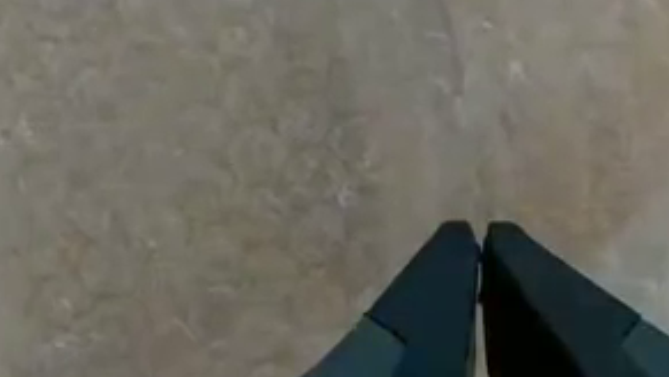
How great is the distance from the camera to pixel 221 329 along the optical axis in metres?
0.12

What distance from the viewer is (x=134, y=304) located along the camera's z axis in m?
0.12

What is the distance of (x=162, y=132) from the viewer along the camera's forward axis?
0.12 metres

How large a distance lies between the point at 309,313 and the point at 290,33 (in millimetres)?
46

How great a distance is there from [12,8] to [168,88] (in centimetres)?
2.8

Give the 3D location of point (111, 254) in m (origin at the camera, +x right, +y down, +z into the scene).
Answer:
(-0.035, 0.010, 0.125)

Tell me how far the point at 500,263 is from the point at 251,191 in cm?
5.0

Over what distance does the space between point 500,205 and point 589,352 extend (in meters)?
0.07

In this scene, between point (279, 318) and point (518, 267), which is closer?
point (518, 267)

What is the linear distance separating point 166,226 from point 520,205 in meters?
0.06

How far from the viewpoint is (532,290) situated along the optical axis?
3.15 inches

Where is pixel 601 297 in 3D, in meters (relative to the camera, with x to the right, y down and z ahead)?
(0.029, 0.012, 0.078)

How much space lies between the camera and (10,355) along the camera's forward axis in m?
0.12

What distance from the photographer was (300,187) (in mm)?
125

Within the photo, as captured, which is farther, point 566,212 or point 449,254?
point 566,212

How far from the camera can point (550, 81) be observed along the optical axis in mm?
130

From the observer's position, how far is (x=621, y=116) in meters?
0.13

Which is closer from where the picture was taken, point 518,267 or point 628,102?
point 518,267

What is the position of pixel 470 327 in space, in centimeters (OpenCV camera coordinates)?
(1.4, 1.4, 7.4)

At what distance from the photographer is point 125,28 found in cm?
12.5

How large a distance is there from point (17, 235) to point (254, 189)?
3.7 centimetres
